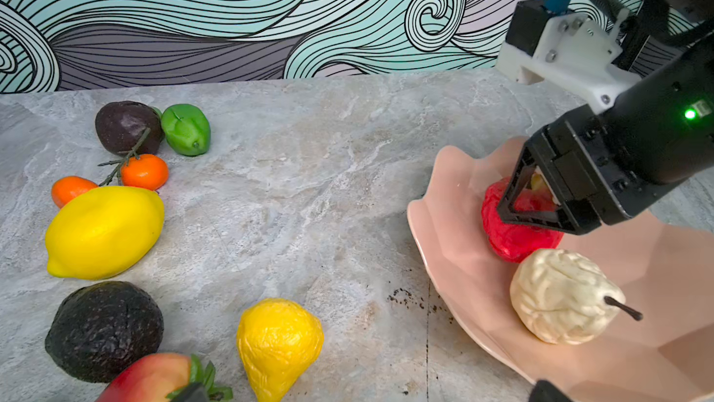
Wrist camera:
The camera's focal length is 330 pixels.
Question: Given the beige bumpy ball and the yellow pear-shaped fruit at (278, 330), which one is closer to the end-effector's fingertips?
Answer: yellow pear-shaped fruit

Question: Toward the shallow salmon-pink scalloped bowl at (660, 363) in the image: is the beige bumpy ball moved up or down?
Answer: down

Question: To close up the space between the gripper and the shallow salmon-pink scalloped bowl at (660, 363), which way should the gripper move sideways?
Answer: right

